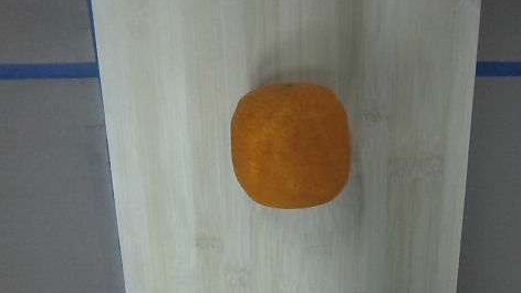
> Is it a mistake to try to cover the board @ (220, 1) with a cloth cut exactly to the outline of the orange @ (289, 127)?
yes
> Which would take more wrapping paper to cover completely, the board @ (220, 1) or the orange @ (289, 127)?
the board
